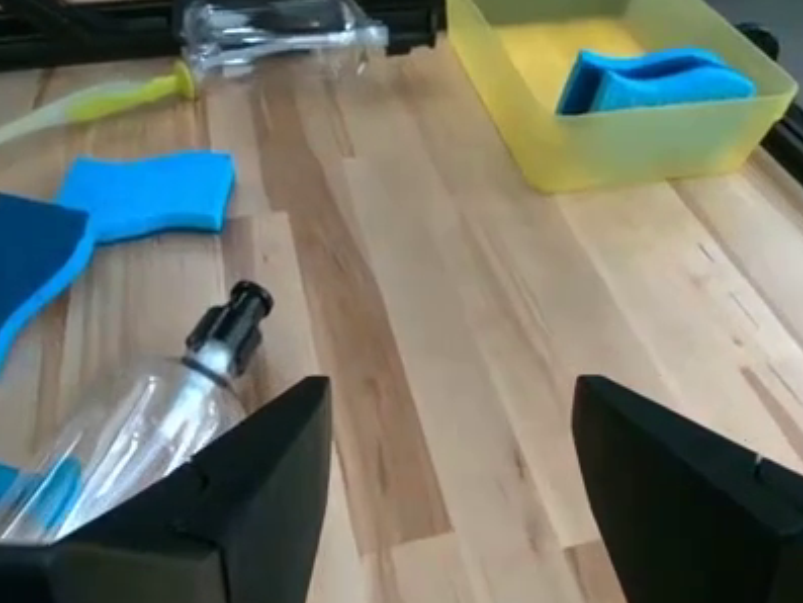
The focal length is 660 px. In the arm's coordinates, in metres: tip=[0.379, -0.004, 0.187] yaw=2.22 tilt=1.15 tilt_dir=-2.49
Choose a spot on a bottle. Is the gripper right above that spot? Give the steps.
Bottle: at (126, 438)
Spot straight below the gripper: below the picture
Offset right in the picture ≈ -0.128 m
Offset up in the picture ≈ 0.086 m
Picture right, in the arm's axes = (cos(yaw), sin(yaw)) = (cos(2.22), sin(2.22)) = (-0.605, 0.797)
Picture up, in the arm's axes = (-sin(yaw), cos(yaw)) = (-0.797, -0.605)
Move = offset right × picture right + offset up × picture up = -0.128 × (-0.605, 0.797) + 0.086 × (-0.797, -0.605) = (0.009, -0.154) m
Target = tip + move = (0.379, -0.004) + (0.009, -0.154) = (0.388, -0.158) m
Length of the move = √(0.009² + (-0.154)²) = 0.154 m
Lined up (within 0.02 m)? 0.154 ≥ 0.02, so no
